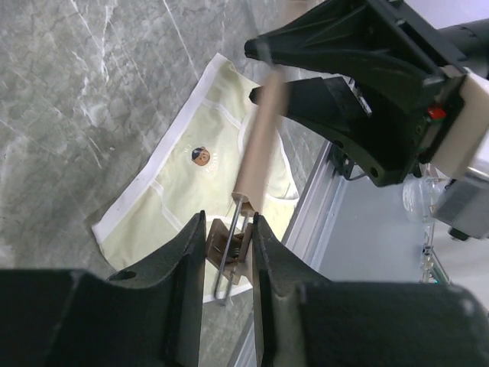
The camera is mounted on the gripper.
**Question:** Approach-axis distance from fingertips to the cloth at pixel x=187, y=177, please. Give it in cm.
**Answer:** 13.6cm.

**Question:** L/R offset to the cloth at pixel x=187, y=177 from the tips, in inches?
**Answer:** Left by 2.3in.

